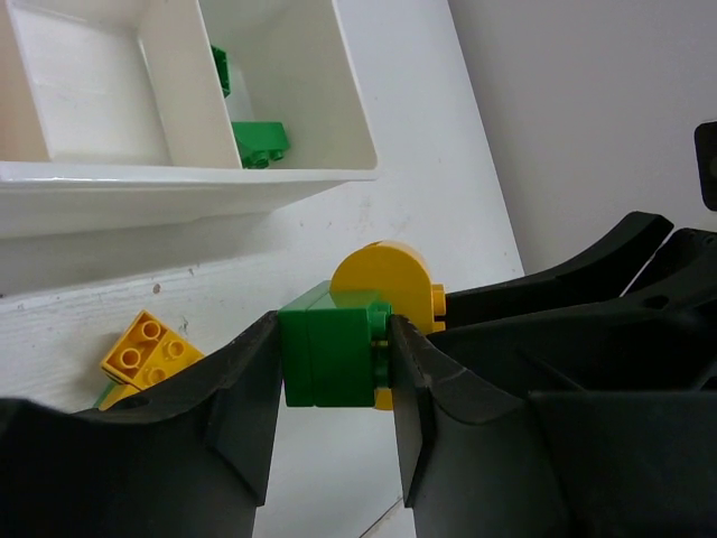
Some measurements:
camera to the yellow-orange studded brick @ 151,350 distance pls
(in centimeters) 21.2
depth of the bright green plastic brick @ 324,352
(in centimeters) 13.5
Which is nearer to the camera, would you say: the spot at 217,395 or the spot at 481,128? spot at 217,395
